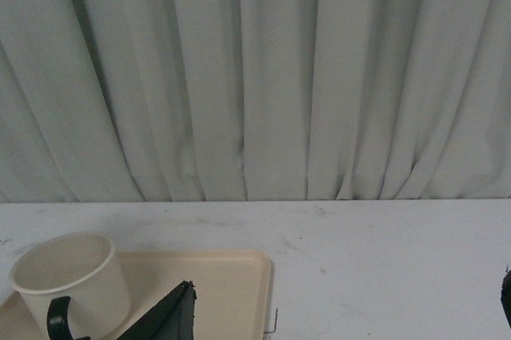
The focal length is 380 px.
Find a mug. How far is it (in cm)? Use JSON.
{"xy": [76, 310], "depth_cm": 35.6}
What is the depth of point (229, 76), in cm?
49.7
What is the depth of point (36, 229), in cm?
57.8
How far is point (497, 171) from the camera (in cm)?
59.5
